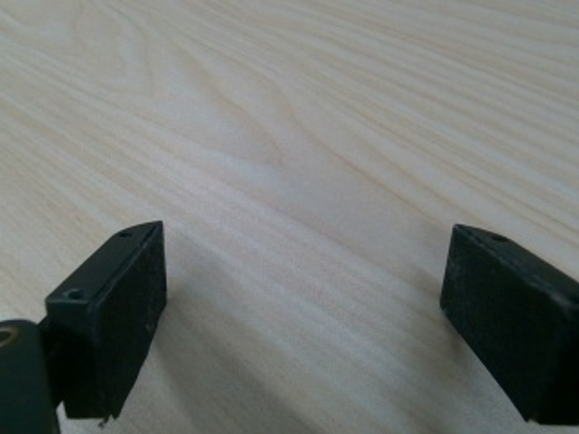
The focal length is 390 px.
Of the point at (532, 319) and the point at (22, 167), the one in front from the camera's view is the point at (532, 319).
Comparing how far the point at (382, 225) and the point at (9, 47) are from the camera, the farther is the point at (9, 47).
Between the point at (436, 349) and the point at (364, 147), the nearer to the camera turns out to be the point at (436, 349).
